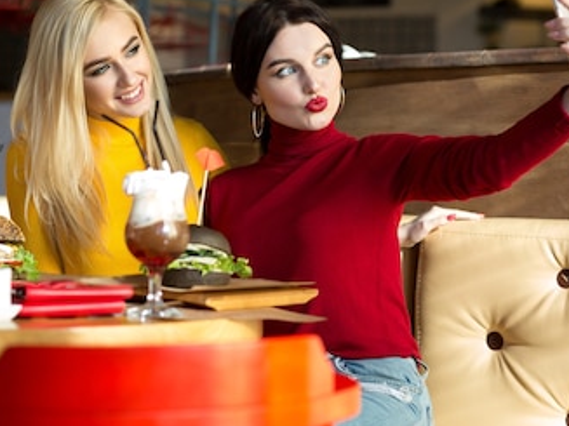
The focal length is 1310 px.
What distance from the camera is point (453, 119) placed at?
8.90 feet

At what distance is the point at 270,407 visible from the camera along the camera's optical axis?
3.95 ft

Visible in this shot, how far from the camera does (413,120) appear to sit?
276cm

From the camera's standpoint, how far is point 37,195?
2422 millimetres

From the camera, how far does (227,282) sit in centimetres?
192

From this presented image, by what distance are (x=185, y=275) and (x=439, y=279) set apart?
71cm

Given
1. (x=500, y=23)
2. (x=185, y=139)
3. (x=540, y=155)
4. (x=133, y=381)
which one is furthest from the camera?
(x=500, y=23)

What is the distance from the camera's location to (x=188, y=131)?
293 centimetres

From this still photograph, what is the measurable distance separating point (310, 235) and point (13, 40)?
9.37 meters

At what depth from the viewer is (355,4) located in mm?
11150

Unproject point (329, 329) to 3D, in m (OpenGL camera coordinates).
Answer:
(0.07, -0.18, -2.08)

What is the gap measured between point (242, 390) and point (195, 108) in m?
2.09

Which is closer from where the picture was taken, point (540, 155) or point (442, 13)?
point (540, 155)

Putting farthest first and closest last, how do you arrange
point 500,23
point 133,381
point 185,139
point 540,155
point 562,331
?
point 500,23, point 185,139, point 562,331, point 540,155, point 133,381

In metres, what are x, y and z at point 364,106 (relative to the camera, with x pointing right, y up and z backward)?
(0.17, 0.23, -2.83)

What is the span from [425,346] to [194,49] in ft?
28.2

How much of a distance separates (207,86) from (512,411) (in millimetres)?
1210

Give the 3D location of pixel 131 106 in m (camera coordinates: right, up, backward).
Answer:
(-0.29, 0.20, -2.49)

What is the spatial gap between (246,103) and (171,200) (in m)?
1.38

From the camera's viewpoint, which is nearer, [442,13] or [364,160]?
[364,160]

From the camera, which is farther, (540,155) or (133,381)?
(540,155)

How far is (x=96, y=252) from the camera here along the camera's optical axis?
240 centimetres

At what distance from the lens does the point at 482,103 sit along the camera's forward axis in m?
2.68
